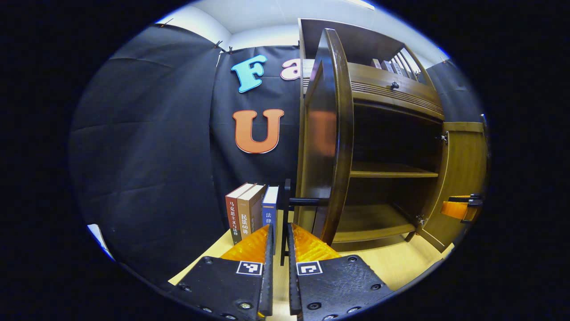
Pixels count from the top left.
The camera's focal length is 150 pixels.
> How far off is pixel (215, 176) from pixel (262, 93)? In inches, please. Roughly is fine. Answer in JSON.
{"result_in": 26}
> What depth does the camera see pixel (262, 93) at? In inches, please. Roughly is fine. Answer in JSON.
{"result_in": 30}
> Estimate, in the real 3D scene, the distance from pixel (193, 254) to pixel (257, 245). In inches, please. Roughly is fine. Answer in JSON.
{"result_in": 41}
